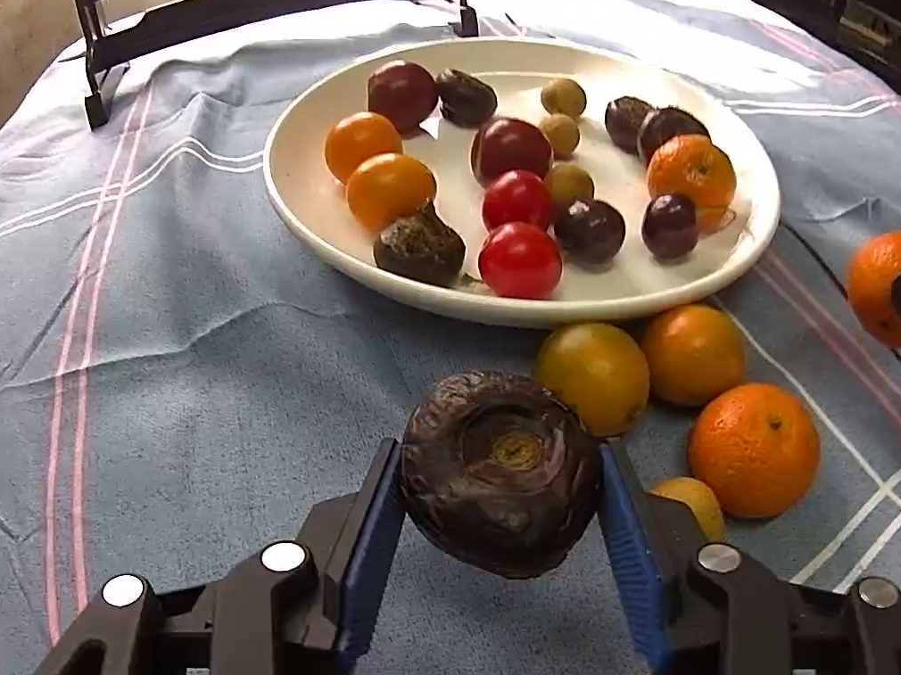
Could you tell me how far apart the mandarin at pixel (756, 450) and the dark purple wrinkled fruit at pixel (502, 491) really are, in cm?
8.8
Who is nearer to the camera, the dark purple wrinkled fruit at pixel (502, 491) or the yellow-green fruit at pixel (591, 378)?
dark purple wrinkled fruit
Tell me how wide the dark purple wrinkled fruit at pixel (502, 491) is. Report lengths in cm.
4.5
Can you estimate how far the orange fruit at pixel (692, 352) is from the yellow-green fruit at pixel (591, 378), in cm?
3.9
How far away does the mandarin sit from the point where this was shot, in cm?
14.8
